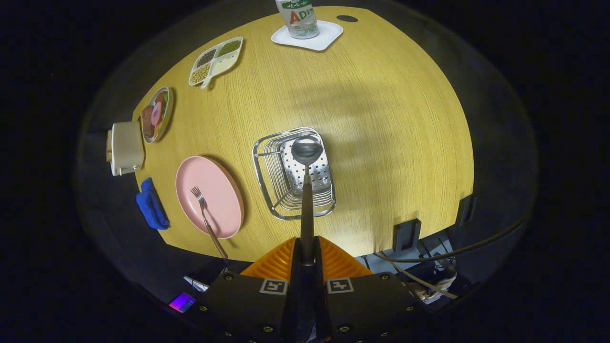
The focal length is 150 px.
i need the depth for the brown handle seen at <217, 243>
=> The depth of the brown handle seen at <217, 243> is 26.0 cm.
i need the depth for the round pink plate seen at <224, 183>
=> The depth of the round pink plate seen at <224, 183> is 26.3 cm.
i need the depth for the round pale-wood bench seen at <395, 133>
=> The depth of the round pale-wood bench seen at <395, 133> is 21.5 cm.
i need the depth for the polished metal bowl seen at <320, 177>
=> The depth of the polished metal bowl seen at <320, 177> is 23.8 cm.
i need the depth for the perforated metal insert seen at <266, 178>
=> The depth of the perforated metal insert seen at <266, 178> is 25.4 cm.
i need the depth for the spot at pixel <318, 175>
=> The depth of the spot at pixel <318, 175> is 23.8 cm.
